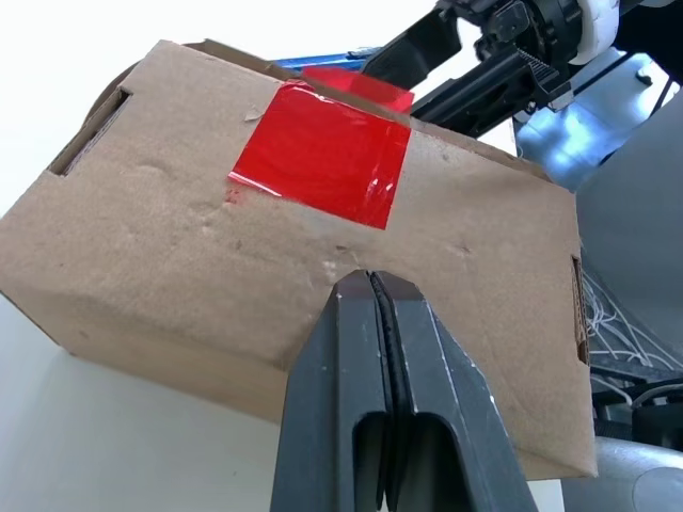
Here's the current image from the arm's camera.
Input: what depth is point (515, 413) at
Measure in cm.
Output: 10.0 cm
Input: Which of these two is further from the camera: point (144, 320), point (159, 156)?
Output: point (159, 156)
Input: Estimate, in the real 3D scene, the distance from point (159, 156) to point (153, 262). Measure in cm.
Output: 3.3 cm
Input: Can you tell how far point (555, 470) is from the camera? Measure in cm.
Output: 10.1 cm
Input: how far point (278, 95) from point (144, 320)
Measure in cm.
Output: 8.0 cm
